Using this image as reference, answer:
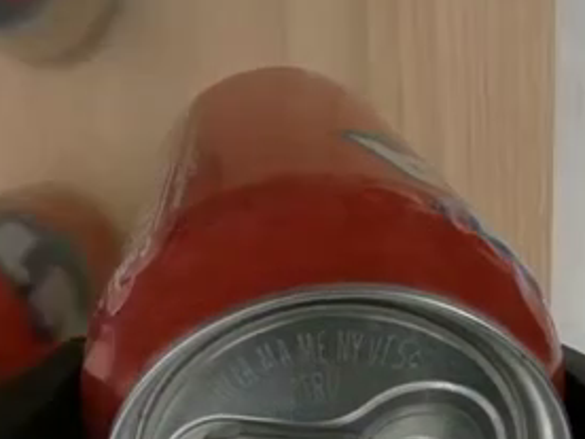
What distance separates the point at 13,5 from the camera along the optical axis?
0.141 metres

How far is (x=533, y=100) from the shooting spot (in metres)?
0.235

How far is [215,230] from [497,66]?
7.06 inches

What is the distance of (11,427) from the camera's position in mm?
70

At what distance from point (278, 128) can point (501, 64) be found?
141 mm

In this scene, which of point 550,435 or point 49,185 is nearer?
point 550,435

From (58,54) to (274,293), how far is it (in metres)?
0.158

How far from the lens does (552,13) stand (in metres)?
0.233

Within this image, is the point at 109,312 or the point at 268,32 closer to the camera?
the point at 109,312

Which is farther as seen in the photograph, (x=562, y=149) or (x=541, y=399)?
(x=562, y=149)

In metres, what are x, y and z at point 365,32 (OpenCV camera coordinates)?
(0.023, -0.060, 0.229)

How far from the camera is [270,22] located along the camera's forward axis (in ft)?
0.739

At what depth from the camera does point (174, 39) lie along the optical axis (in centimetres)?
22.2

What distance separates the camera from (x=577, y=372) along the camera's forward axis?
0.091 m

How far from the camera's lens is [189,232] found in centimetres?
8.0

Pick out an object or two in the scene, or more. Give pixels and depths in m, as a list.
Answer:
- red can (318, 378): 0.074 m

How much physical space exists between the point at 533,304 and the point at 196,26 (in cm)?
16.9

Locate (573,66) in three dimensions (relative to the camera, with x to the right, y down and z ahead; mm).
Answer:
(108, -59, 280)
